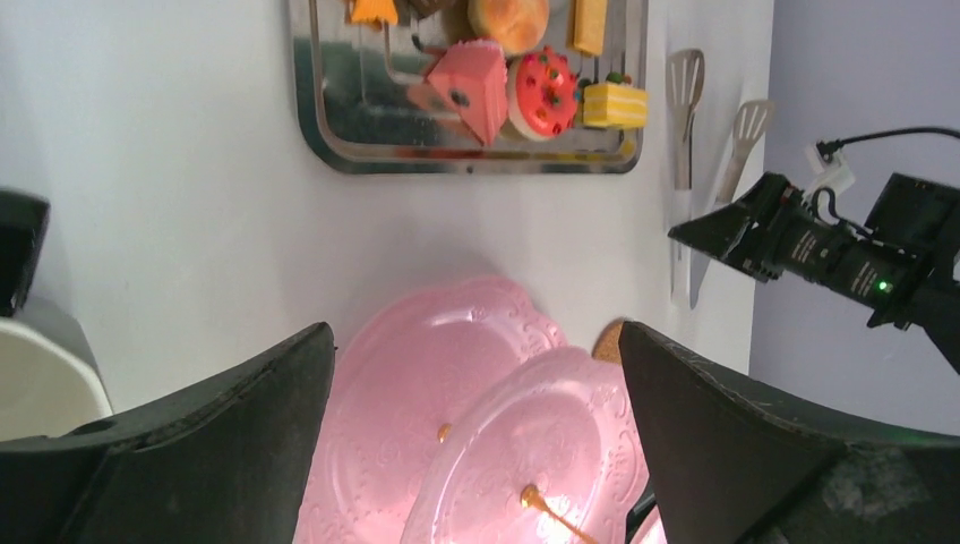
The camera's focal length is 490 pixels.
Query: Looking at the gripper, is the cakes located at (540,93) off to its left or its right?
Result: right
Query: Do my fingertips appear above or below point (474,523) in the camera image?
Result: Above
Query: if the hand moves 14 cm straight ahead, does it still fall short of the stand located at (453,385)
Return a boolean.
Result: False
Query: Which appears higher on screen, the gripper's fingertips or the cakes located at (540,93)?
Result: The cakes located at (540,93)
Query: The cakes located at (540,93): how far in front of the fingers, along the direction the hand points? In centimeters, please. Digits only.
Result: 26.5
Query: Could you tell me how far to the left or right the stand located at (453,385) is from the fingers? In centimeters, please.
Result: left by 2.1
